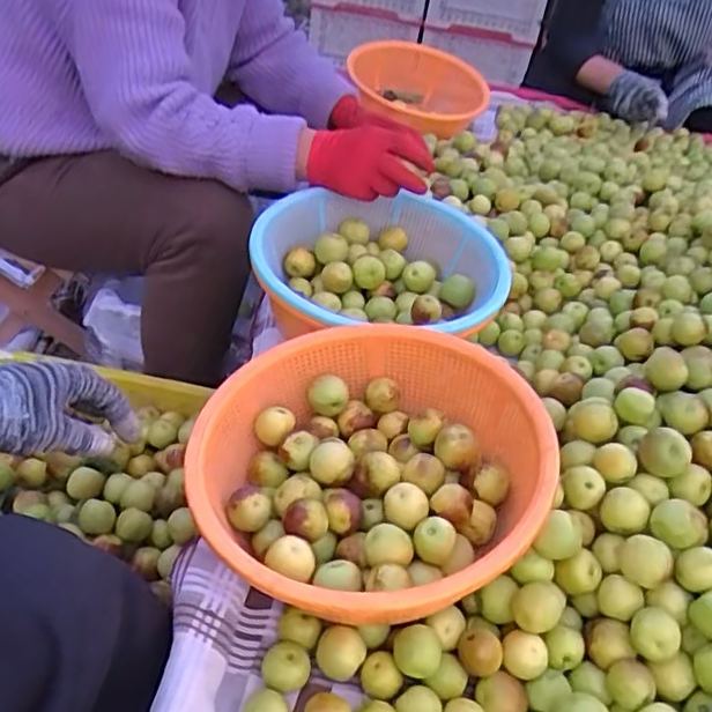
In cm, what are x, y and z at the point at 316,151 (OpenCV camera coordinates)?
(-5.0, -25.4, 87.8)

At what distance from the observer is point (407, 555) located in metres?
0.499

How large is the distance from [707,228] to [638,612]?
581 mm

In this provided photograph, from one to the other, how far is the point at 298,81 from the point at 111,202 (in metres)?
0.434

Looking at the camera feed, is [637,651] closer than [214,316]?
Yes

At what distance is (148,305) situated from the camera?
96.2 centimetres

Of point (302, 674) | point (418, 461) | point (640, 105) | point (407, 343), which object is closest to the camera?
point (302, 674)

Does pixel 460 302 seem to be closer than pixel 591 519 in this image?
No

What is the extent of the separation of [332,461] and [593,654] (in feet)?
0.776

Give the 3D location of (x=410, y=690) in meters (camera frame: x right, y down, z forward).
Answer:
(0.037, 0.227, 0.478)

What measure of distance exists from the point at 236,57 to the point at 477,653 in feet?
3.663

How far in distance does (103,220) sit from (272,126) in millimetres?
268

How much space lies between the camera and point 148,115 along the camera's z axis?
0.851m

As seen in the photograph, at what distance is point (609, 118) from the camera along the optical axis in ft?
4.591

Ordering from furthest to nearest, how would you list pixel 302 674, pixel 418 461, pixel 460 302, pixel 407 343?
pixel 460 302 → pixel 407 343 → pixel 418 461 → pixel 302 674

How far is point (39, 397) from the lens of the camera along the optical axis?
0.486 meters

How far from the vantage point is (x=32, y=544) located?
39.8 centimetres

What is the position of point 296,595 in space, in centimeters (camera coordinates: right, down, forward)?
(-3.7, 15.0, 44.0)

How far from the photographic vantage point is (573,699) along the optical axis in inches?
18.10

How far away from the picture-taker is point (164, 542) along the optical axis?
0.716 metres

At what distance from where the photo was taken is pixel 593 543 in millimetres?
538

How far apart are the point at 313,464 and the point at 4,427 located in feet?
0.744

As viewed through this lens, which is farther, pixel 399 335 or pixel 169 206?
pixel 169 206
